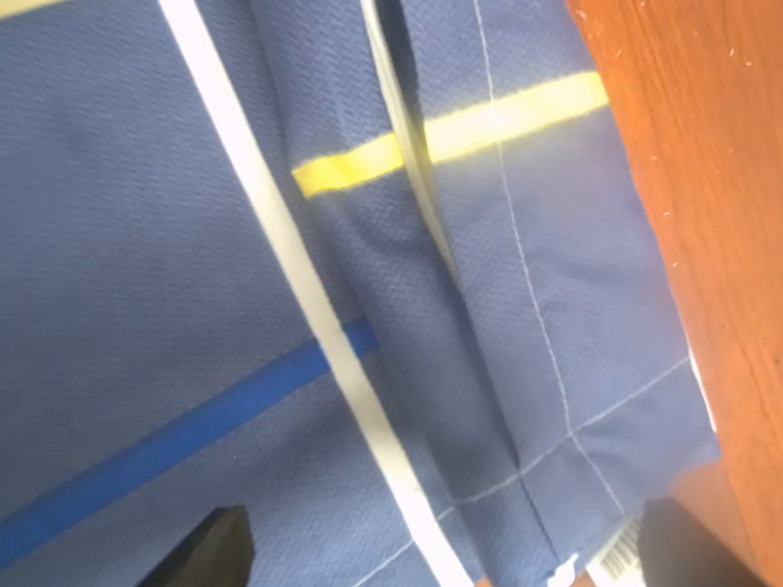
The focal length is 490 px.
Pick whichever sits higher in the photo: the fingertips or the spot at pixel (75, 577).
the fingertips
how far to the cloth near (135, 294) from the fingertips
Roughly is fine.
4 in
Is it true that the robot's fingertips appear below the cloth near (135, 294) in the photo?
yes
